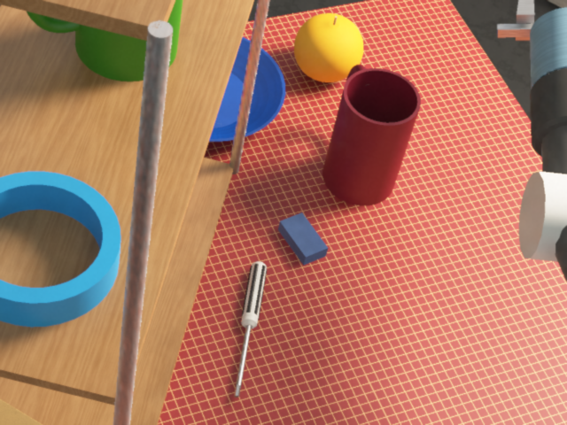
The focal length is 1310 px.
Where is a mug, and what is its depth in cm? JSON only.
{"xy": [366, 142], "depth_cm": 116.5}
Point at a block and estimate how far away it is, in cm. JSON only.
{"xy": [302, 238], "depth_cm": 118.1}
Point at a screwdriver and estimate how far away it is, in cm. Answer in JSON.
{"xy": [251, 312], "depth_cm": 112.1}
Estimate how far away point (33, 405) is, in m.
1.04
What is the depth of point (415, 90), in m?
1.18
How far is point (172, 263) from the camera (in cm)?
114.8
